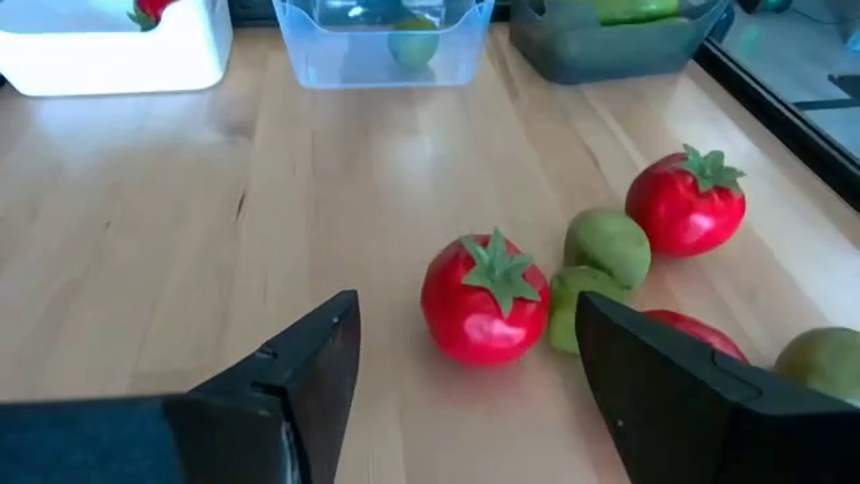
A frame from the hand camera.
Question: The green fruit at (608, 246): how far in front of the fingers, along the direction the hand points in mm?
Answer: 152

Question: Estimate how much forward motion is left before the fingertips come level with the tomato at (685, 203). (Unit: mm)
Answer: 167

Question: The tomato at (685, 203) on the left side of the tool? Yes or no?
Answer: no

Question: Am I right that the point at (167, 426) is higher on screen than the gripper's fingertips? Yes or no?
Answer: no

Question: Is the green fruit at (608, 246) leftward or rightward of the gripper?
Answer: right

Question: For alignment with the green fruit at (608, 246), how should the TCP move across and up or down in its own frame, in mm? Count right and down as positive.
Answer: 97, 40

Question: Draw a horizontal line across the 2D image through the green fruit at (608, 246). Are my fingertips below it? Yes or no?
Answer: yes

